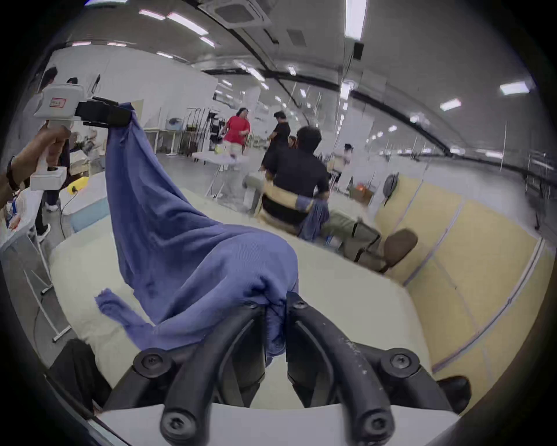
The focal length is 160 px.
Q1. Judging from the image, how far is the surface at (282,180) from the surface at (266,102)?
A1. 747 cm

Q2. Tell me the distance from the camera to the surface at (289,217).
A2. 130 cm

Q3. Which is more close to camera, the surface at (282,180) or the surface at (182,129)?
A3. the surface at (282,180)

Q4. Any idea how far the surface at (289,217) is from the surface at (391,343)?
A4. 110 cm

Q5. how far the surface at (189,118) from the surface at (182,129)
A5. 86 cm

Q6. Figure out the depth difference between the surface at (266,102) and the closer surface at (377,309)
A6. 567 cm

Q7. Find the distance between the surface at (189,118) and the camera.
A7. 419 cm

